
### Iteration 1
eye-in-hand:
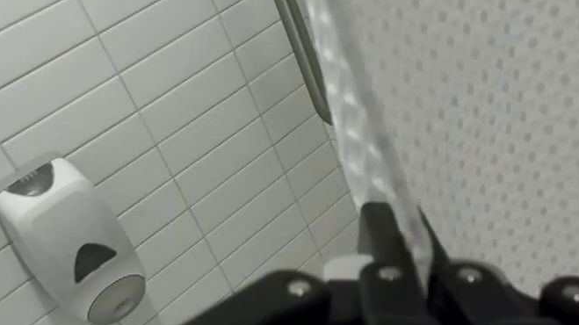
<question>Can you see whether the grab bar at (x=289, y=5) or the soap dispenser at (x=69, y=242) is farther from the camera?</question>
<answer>The grab bar</answer>

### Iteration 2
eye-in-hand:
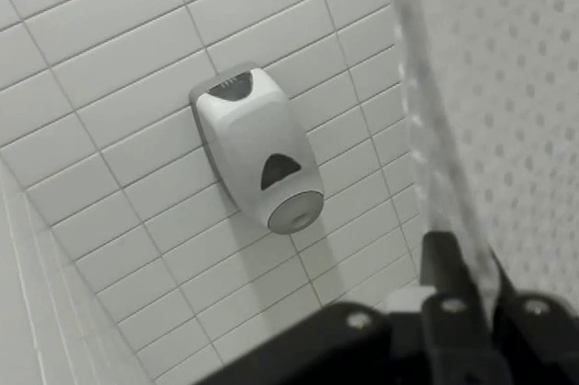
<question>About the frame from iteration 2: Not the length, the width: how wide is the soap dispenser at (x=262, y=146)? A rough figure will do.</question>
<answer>17 centimeters</answer>
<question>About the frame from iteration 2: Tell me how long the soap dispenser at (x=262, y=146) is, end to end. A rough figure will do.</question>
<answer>32 centimeters</answer>
